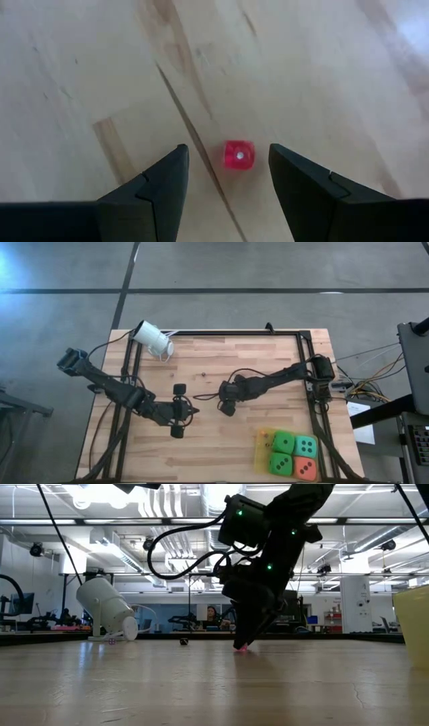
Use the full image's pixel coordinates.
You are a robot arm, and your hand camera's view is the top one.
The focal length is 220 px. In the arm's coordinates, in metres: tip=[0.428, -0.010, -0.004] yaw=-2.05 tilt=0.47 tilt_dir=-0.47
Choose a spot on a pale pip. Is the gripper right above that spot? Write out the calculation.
Pale pip: at (238, 156)
Where the gripper would land: (234, 156)
Gap right in the picture ≈ 0.002 m
Gap up in the picture ≈ 0.001 m
Picture right, in the arm's axes = (cos(yaw), sin(yaw)) = (cos(-2.05), sin(-2.05)) = (-0.461, -0.887)
Picture up, in the arm's axes = (-sin(yaw), cos(yaw)) = (0.887, -0.461)
Move = gap right × picture right + gap up × picture up = 0.002 × (-0.461, -0.887) + 0.001 × (0.887, -0.461) = (0.000, -0.002) m
Target = tip + move = (0.428, -0.010) + (0.000, -0.002) = (0.428, -0.012) m
Length of the move = √(0.000² + (-0.002)²) = 0.002 m
Lined up (within 0.02 m)? 0.002 < 0.02, so yes
